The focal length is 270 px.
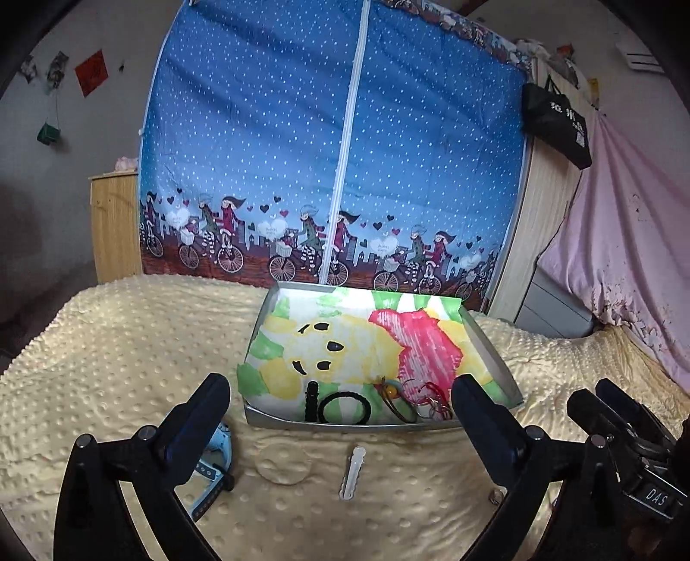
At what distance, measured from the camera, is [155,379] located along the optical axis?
0.798 ft

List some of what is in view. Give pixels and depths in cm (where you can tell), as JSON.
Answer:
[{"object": "beaded cord", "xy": [390, 391]}, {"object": "blue watch", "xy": [214, 466], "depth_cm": 16.9}, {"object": "white hair clip", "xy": [352, 473], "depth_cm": 20.6}, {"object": "pink cloth", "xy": [625, 259]}, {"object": "wooden cabinet", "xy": [114, 225]}, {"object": "black clip", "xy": [312, 399], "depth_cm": 28.1}]

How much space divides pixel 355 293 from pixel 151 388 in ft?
1.111

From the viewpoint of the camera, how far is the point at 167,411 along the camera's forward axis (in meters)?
0.215

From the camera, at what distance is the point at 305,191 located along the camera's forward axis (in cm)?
79.8

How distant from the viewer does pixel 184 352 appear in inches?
11.59

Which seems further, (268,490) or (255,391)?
(255,391)

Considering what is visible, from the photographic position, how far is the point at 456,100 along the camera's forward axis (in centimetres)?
67.7

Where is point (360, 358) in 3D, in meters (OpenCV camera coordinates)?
(0.026, 0.078, 0.354)

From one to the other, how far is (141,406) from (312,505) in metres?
0.199

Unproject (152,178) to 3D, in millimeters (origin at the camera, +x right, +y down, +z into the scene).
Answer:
(-693, -450, 714)

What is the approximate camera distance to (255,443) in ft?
0.726

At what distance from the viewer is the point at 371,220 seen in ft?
2.790

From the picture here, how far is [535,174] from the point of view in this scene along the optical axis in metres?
0.881

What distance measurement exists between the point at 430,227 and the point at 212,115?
2.816ft

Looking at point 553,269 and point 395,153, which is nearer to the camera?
point 395,153

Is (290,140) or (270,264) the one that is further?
(270,264)

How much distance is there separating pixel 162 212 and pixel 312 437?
3.084ft
